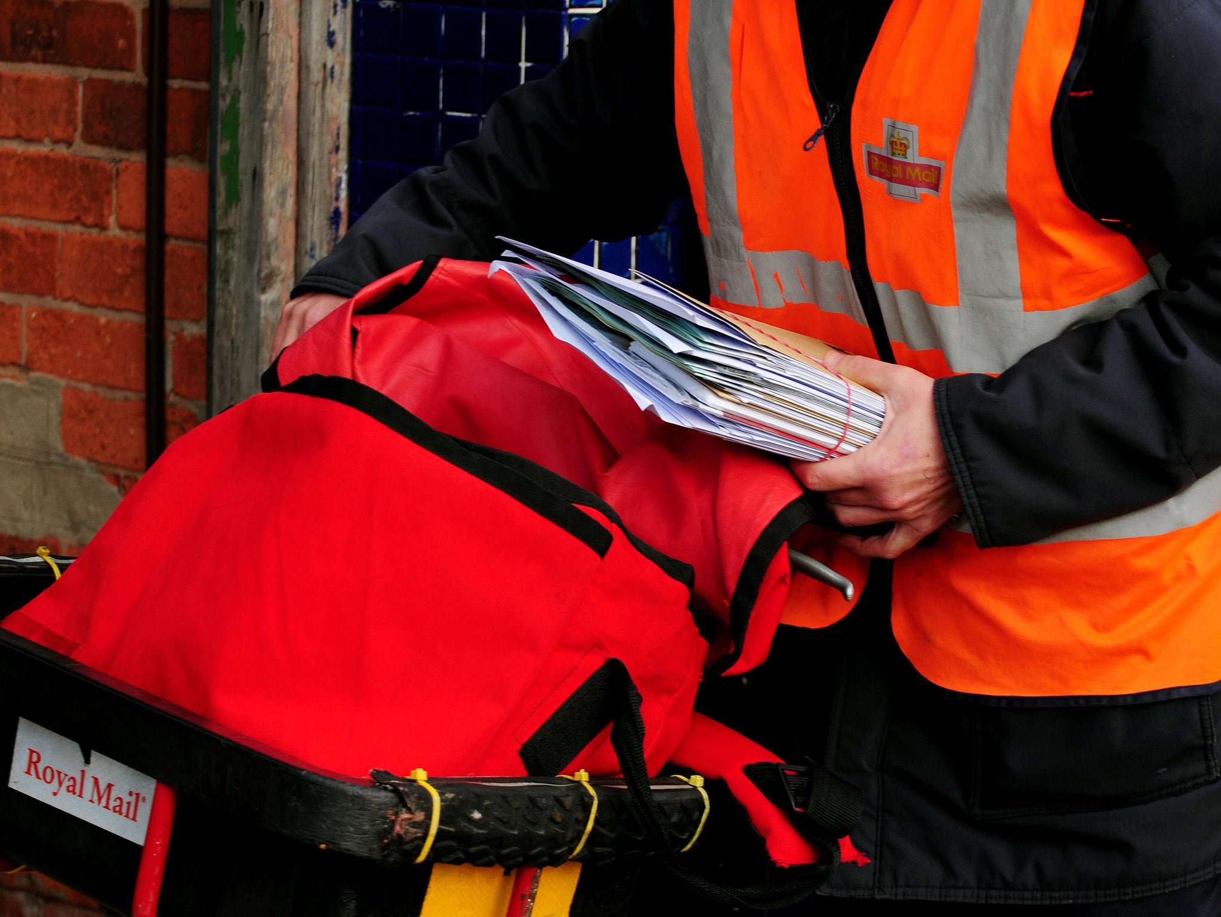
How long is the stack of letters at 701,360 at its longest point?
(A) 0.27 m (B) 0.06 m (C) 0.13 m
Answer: A
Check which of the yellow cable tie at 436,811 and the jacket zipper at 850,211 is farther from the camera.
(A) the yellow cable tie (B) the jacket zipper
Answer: B
